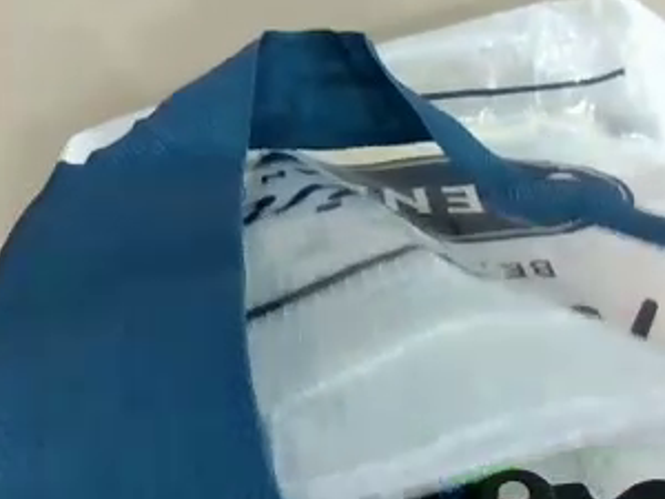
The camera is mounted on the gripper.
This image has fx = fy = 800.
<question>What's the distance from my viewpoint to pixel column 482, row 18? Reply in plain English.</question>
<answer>It's 31.6cm away.</answer>
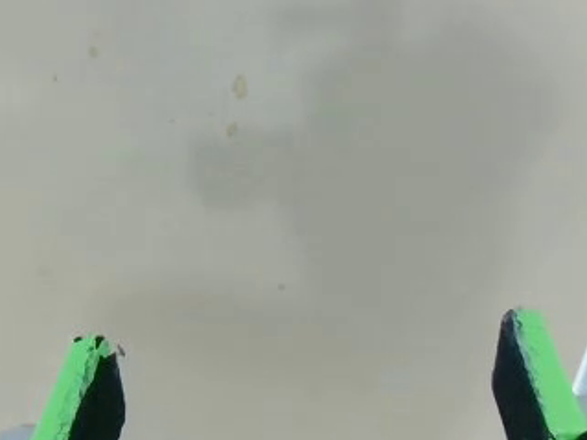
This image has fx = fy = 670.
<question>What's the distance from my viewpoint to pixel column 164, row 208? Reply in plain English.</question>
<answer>It's 35.6cm away.</answer>
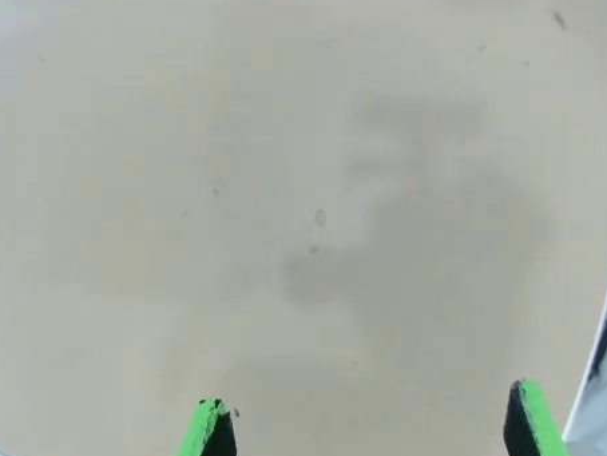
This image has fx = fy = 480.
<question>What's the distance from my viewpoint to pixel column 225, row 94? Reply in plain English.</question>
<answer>It's 33.4cm away.</answer>
